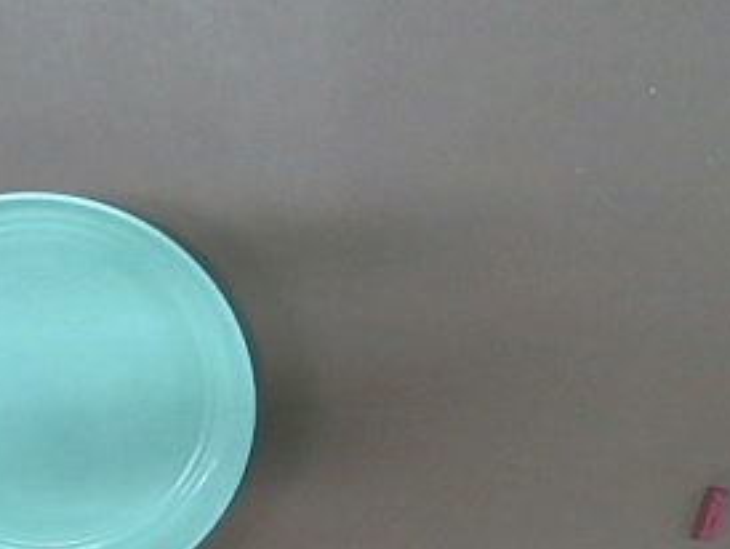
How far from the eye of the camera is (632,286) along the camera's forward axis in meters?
0.520

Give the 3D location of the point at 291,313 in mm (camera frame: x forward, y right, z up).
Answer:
(492, -36, -18)

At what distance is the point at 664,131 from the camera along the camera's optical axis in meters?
0.509

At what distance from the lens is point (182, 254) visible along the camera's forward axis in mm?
451

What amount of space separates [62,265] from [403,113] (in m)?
0.172

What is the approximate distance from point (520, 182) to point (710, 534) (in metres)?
0.206

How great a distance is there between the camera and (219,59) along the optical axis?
464mm

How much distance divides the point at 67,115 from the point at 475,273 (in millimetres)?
205

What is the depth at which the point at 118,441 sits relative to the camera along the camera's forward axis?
48.1 cm

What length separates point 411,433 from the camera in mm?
514

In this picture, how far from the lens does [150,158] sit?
1.528 feet

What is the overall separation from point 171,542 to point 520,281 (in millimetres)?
208

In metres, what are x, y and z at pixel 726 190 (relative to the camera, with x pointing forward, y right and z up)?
(0.520, 0.168, 0.040)

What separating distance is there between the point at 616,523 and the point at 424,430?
11.2 centimetres

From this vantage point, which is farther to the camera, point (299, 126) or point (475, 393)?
point (475, 393)

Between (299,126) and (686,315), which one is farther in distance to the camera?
(686,315)

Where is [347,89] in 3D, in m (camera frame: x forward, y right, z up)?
(0.477, -0.009, 0.085)

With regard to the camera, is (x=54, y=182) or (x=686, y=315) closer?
(x=54, y=182)

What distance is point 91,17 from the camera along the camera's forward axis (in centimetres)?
44.9

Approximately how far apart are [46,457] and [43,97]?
6.67 inches

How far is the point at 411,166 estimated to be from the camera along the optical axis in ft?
1.606
